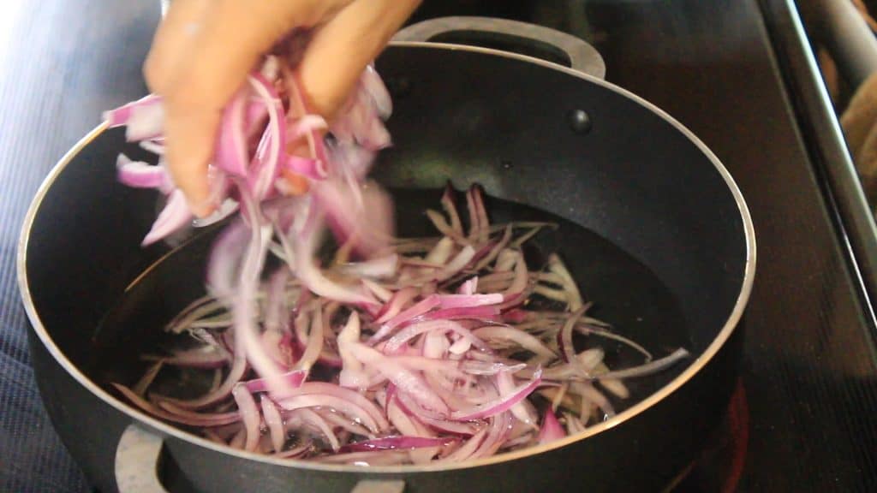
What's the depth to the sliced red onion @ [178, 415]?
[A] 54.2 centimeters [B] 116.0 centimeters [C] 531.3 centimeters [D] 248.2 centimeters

A

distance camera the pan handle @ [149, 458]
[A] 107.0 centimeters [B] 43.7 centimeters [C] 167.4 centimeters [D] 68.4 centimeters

B

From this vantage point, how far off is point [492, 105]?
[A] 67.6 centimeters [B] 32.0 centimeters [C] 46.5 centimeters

A

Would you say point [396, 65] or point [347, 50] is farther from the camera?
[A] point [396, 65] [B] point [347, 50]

A

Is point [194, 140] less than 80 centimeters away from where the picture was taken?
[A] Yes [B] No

A

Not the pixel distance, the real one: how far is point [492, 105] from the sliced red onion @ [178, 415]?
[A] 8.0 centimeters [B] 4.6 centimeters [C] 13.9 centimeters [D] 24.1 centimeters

D

